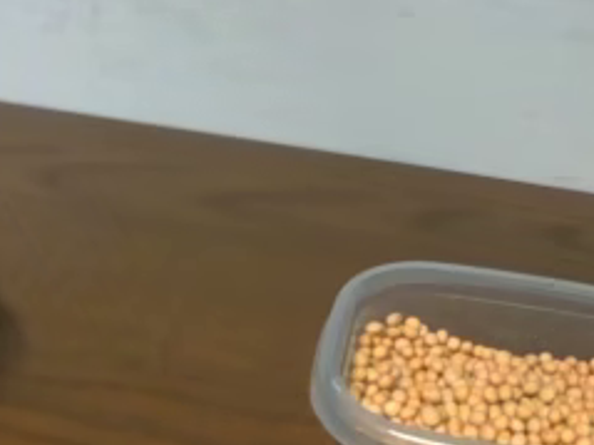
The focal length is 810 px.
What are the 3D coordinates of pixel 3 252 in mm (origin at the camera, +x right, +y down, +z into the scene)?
(-155, 18, 479)

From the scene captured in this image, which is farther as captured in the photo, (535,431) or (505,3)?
(505,3)

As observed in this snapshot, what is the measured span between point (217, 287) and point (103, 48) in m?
0.251

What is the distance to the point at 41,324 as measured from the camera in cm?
41.9

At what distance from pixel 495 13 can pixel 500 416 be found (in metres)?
0.364

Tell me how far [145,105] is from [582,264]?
13.46 inches

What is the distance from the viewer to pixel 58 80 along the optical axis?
644 mm

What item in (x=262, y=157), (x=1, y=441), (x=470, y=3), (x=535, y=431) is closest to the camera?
(x=535, y=431)

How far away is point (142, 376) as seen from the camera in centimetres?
38.3

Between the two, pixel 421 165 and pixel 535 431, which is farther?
pixel 421 165

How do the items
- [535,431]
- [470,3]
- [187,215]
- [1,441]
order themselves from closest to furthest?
1. [535,431]
2. [1,441]
3. [187,215]
4. [470,3]

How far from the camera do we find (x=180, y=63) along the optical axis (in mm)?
622

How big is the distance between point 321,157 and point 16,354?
0.943 feet

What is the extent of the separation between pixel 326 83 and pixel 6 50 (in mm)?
228

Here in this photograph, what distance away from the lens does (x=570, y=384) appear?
29.9 cm

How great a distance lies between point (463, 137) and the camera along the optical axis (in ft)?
1.989

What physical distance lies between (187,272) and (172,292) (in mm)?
22

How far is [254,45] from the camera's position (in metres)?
0.606

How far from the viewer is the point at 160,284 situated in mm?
453

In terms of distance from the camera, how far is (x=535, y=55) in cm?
57.0

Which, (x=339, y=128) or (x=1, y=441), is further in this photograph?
(x=339, y=128)

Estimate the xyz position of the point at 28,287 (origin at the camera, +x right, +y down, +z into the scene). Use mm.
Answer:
(-134, 35, 449)

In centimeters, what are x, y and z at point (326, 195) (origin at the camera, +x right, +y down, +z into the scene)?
(2.3, -1.8, 56.2)
